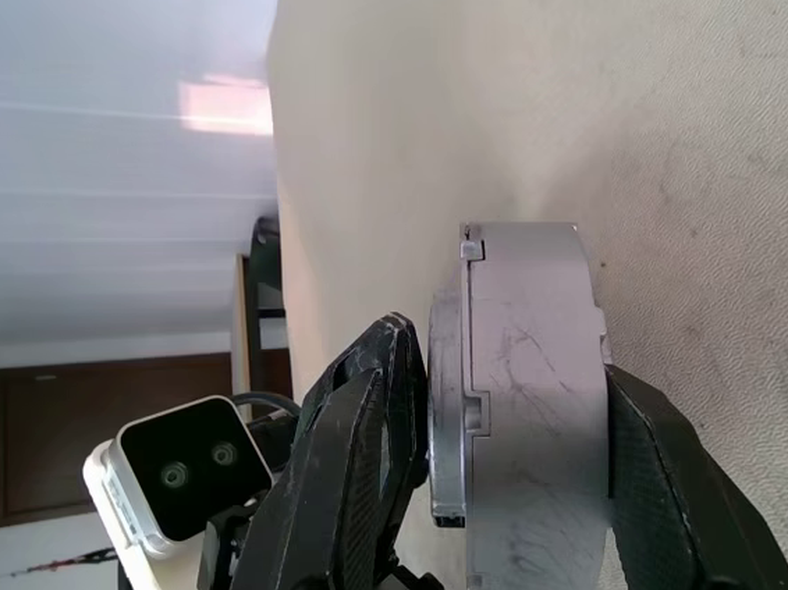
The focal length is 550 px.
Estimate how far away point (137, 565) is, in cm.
16.2
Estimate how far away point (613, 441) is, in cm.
8.5
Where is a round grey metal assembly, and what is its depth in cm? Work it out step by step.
Position in the image: (518, 329)
Edge pixels: (429, 413), (606, 413)
Apparent size = 606 - 429 = 177 px
Actual size ~ 2.9 cm
Depth = focal length * actual size / apparent size = 550 * 2.9 / 177 = 9.0 cm
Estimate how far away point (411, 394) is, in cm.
10.2
